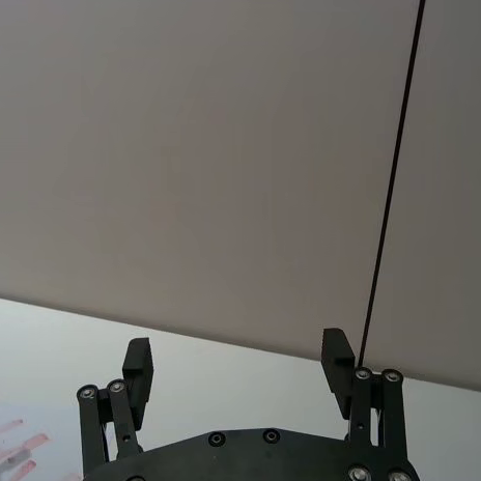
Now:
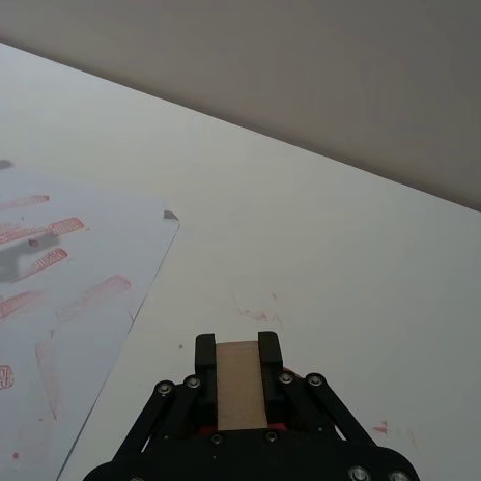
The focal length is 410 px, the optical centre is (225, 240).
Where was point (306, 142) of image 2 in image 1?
[213, 336]
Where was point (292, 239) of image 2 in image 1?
[200, 419]
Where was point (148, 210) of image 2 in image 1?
hidden
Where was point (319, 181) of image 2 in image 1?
[221, 367]
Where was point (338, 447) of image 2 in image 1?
on the gripper
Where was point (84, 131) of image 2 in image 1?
[49, 360]
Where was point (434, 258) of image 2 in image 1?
[303, 413]
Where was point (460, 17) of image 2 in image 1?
[275, 256]
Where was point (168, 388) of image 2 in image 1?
out of view
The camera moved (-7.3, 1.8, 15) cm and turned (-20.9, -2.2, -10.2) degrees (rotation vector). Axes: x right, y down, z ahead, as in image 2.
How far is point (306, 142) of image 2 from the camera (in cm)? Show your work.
In image 1: (213, 336)
Lens distortion: small
With the camera's turn undone = (213, 336) rotated by (20.9, 2.2, 10.2) degrees = (226, 183)
Shift in x = 226 − 306 = -80 px
Pixels from centre = 226 − 225 = 1 px
Depth = (focal length × move right − pixels from centre × move ahead) ÷ shift = (410 × (-7.3) − 1 × 15) ÷ (-80) = (-2993 − 15) ÷ (-80) = -3008 ÷ (-80) = 37.6 cm
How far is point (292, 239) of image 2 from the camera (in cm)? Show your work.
In image 1: (200, 419)
Lens distortion: small
With the camera's turn undone = (200, 419) rotated by (20.9, 2.2, 10.2) degrees = (201, 255)
Shift in x = 201 − 292 = -91 px
Pixels from centre = 201 − 225 = -24 px
Depth = (focal length × move right − pixels from centre × move ahead) ÷ shift = (410 × (-7.3) − (-24) × 15) ÷ (-91) = (-2993 − (-360)) ÷ (-91) = -2633 ÷ (-91) = 28.9 cm
